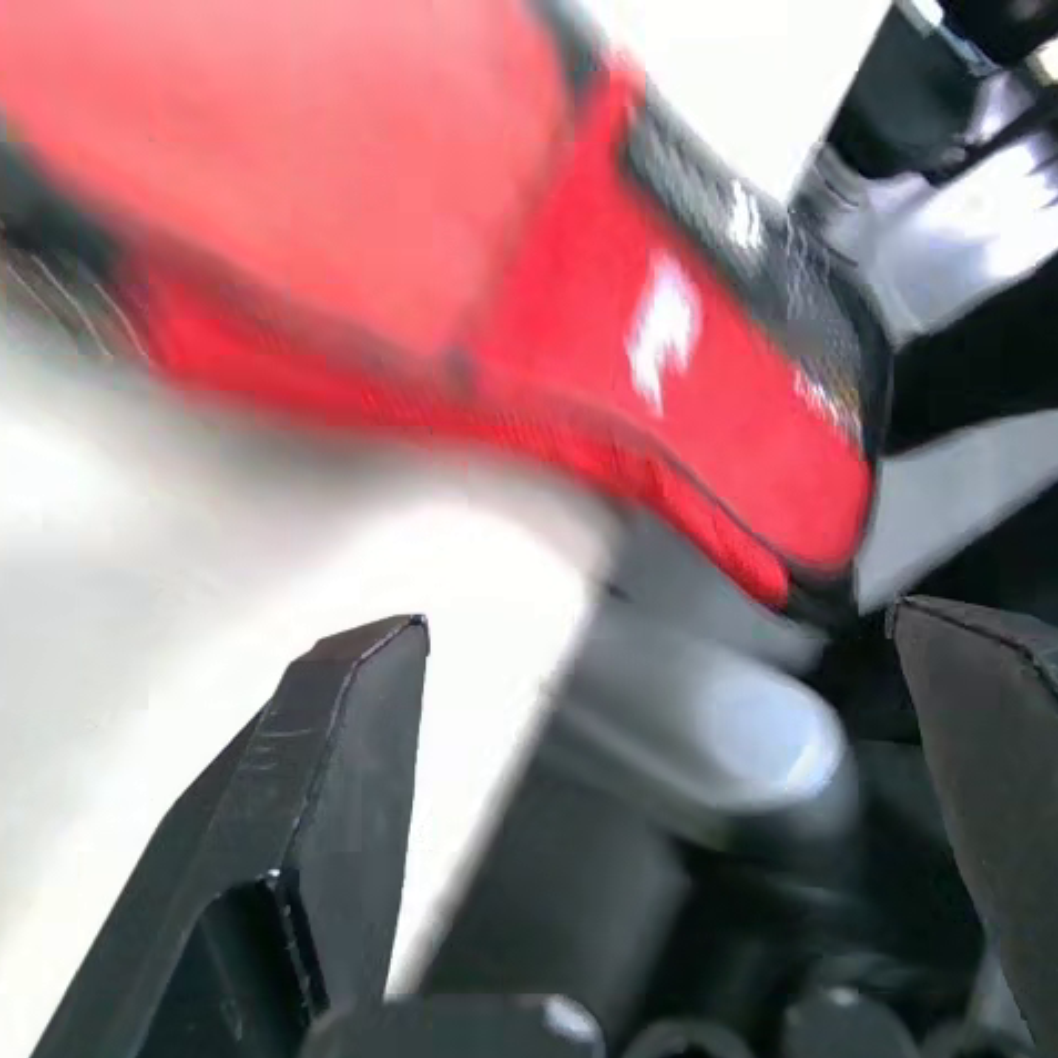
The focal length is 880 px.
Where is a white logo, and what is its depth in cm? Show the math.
Location: (670, 316)
Opposite edges: (633, 326), (693, 344)
Size in pixels = sqrt((693 - 633)^2 + (344 - 326)^2) = 63 px
True size: about 1.5 cm
Distance = focal length * true size / size in pixels = 880 * 1.5 / 63 = 21.0 cm
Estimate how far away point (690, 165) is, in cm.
22.9
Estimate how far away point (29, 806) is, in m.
0.117
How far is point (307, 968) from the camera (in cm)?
6.4
